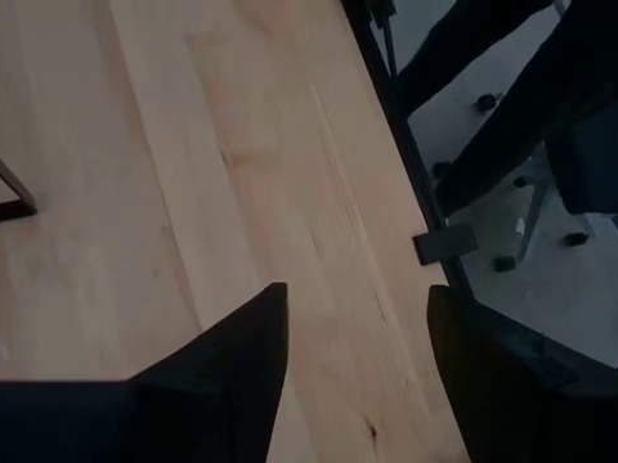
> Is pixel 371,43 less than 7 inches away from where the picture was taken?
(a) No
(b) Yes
(a)
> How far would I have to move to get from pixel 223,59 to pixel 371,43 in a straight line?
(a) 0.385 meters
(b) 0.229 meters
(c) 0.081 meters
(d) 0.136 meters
(d)
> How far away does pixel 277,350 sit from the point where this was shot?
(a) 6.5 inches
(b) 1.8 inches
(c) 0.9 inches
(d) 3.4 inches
(d)
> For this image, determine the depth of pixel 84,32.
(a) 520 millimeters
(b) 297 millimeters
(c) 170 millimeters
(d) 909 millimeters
(b)
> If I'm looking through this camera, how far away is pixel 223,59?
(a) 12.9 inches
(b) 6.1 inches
(a)
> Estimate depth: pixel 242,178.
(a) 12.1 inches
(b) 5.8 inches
(a)
